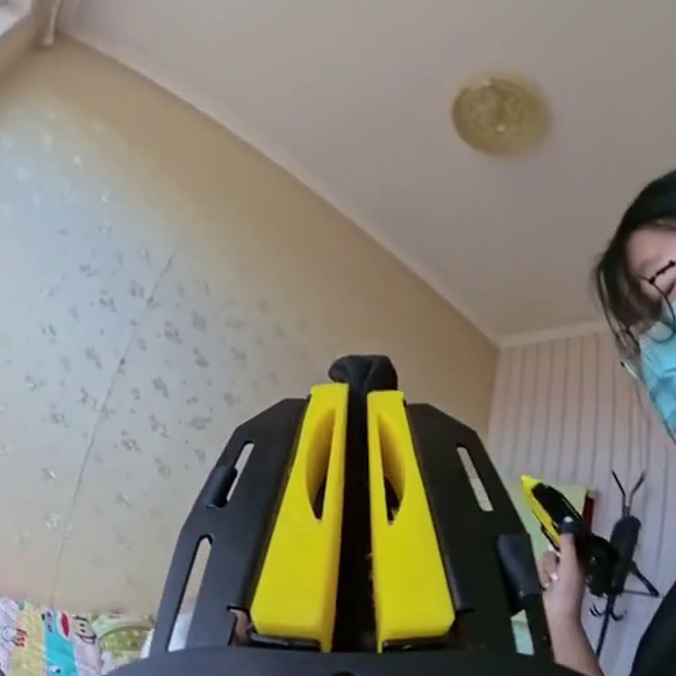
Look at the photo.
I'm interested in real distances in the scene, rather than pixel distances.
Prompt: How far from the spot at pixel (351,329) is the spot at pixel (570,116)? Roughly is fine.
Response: 6 feet

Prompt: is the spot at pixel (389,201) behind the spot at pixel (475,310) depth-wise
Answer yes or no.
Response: no

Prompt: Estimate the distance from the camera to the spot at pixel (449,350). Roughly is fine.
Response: 9 feet

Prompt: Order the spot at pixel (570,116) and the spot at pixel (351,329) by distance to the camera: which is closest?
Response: the spot at pixel (570,116)

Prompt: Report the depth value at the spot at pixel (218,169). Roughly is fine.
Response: 6 feet

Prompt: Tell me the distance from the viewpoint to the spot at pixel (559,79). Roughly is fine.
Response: 4 feet

